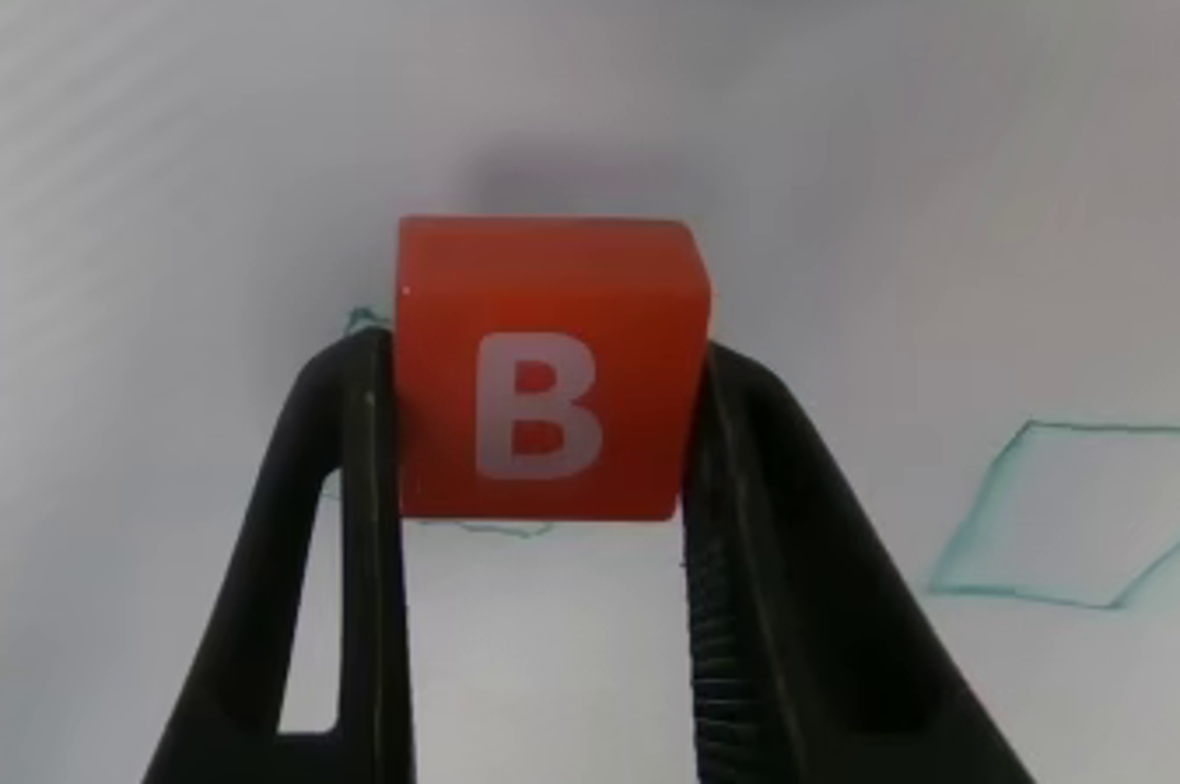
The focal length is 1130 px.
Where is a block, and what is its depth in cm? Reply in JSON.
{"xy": [551, 306], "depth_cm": 11.1}
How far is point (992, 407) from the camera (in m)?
0.18
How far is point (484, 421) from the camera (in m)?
0.12
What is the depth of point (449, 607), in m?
0.21
